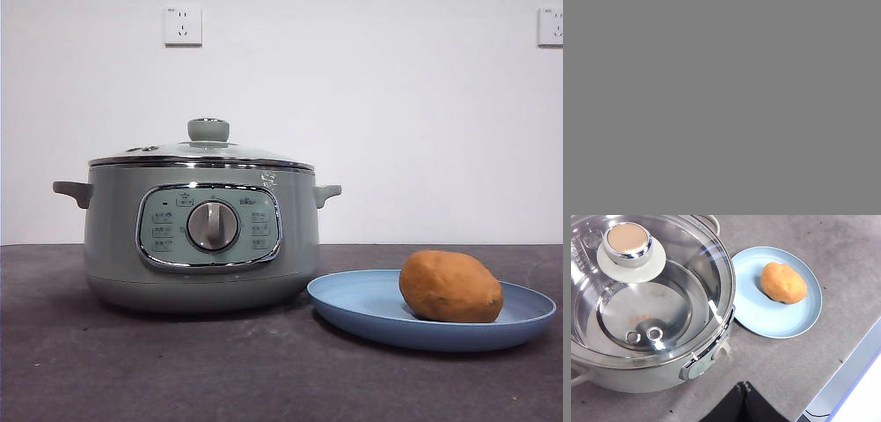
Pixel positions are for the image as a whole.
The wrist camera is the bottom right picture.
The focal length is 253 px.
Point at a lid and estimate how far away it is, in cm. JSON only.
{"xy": [690, 266], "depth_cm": 40.9}
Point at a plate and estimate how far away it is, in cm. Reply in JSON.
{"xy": [756, 313], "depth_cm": 48.2}
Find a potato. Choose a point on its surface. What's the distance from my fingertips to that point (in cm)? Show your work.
Where the fingertips would meet: at (743, 390), depth: about 13.3 cm
Potato: at (784, 282), depth: about 46.0 cm
Ahead = object depth - fingertip depth = 46.0 - 13.3 = 32.7 cm
Right of the fingertips: about 7.3 cm
Down from the fingertips: about -12.8 cm
Total distance = sqrt(ahead^2 + right^2 + down^2) = sqrt(32.7^2 + 7.3^2 + (-12.8)^2) = 35.9 cm
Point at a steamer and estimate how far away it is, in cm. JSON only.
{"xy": [645, 378], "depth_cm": 29.9}
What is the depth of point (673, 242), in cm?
37.6
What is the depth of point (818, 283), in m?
0.518
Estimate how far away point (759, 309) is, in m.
0.487
